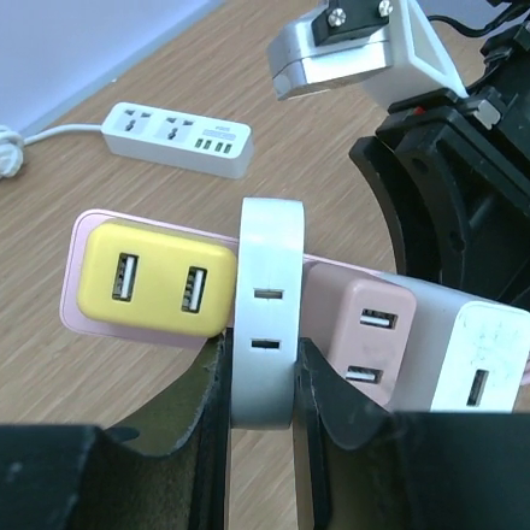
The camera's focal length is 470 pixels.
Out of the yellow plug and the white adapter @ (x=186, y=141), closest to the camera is the yellow plug.
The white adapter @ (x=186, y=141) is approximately six centimetres in width.
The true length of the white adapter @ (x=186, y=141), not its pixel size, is sixteen centimetres.
